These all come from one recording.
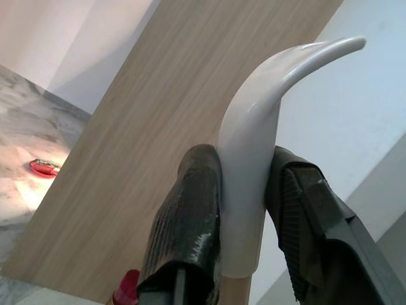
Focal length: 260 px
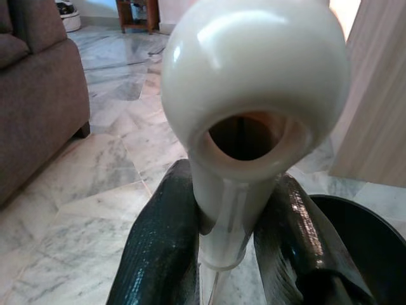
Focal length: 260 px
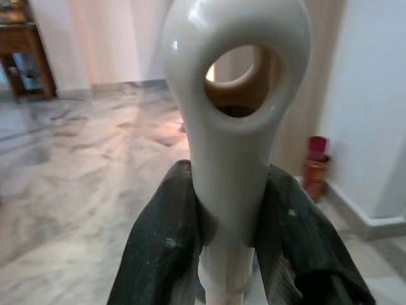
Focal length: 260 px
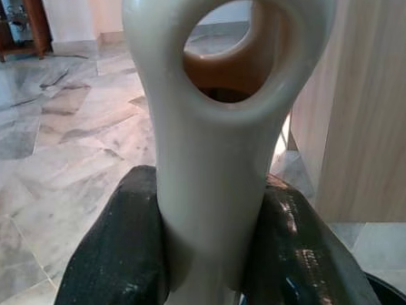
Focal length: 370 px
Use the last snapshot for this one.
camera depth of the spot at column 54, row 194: 124.6 centimetres.
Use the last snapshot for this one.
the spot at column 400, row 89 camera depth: 86.4 centimetres.
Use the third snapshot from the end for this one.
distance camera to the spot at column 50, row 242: 85.6 centimetres.
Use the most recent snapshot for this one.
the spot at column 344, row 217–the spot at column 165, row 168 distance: 109.1 centimetres.
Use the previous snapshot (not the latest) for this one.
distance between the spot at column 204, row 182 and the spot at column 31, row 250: 120.9 centimetres.
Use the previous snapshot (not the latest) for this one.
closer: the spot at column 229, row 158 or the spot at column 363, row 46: The spot at column 229, row 158.
